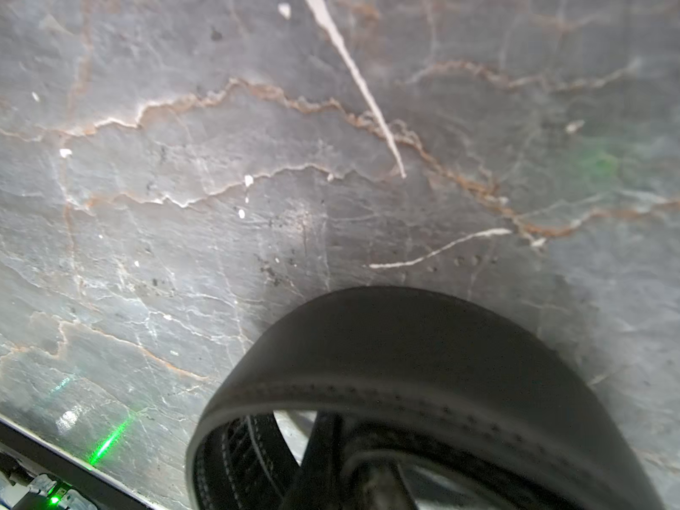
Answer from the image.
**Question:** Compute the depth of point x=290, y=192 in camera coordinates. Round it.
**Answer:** 7 cm

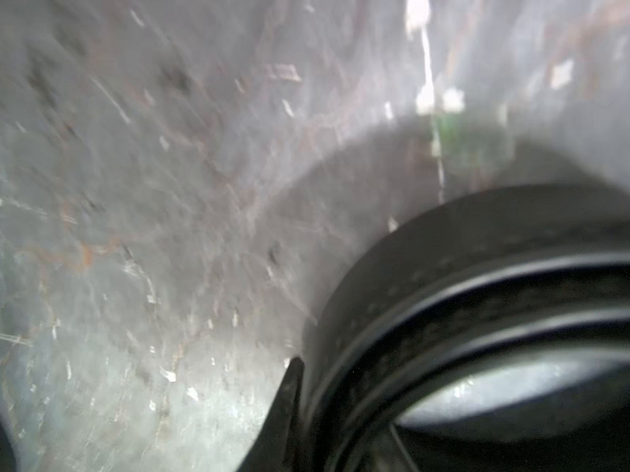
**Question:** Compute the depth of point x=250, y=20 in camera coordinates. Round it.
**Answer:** 6 cm

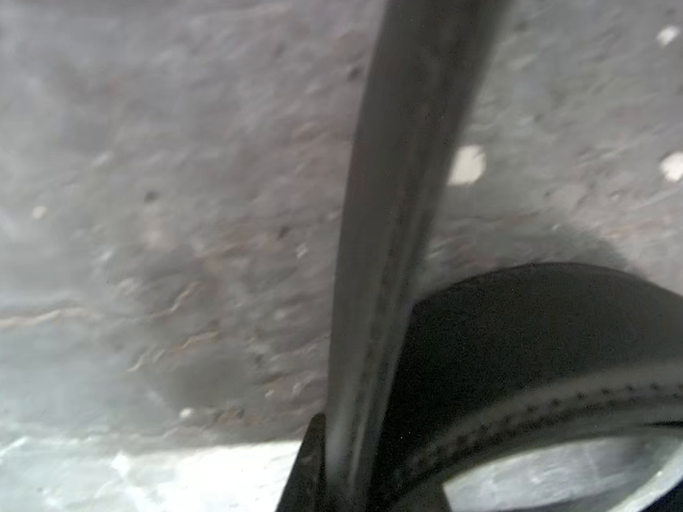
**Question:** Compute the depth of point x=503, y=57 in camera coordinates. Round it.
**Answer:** 7 cm

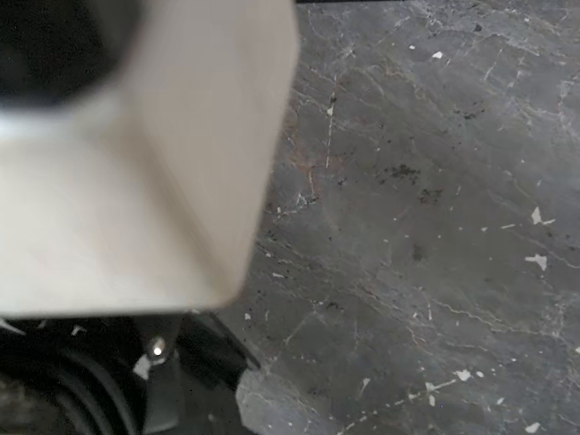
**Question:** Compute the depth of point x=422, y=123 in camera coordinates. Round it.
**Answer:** 29 cm

